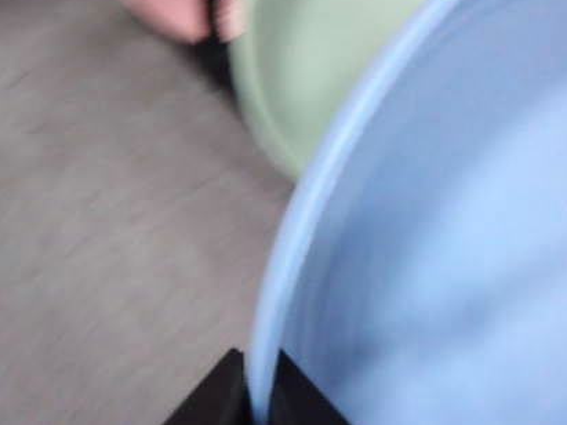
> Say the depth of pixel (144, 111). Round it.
I'd say 17 inches.
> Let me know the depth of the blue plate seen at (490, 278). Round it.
Around 6 inches.
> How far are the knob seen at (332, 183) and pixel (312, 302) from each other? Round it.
There isn't a knob in this view.
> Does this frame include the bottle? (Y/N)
N
